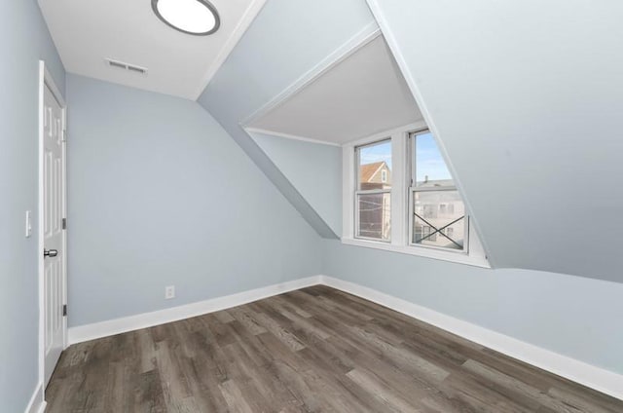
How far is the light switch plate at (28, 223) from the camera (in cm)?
137.7
